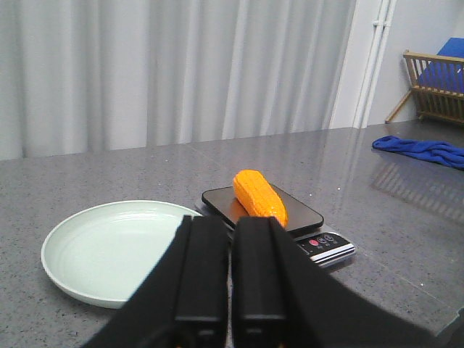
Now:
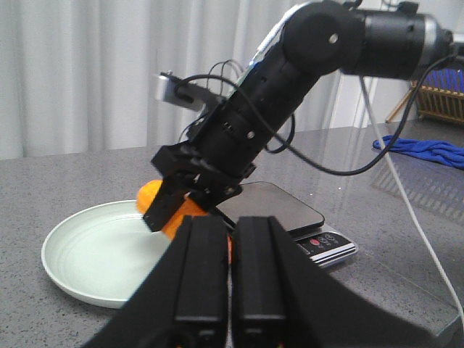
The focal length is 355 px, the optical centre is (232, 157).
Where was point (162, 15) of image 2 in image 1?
[162, 16]
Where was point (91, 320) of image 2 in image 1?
[91, 320]
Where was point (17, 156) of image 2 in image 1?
[16, 157]
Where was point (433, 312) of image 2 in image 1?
[432, 312]
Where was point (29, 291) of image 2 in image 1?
[29, 292]
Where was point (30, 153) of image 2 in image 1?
[29, 153]
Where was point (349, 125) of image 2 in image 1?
[349, 125]
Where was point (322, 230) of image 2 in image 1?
[321, 231]
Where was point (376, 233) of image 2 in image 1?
[375, 234]
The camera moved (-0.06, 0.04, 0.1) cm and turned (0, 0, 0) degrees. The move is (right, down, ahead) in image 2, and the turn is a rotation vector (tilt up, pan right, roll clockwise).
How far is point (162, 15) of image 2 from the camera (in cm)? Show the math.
Same point in image 1: (162, 16)
Lens distortion: small
Corrected for the turn = (162, 16) rotated by (0, 0, 0) degrees = (162, 16)
Shift in y = 16 - 15 = 1 px, too small to triangulate
Depth: about 73.0 cm
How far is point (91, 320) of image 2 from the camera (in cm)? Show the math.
Same point in image 1: (91, 320)
Lens distortion: small
Corrected for the turn = (91, 320) rotated by (0, 0, 0) degrees = (91, 320)
Shift in x = 91 - 91 = 0 px, too small to triangulate
Depth: about 32.6 cm
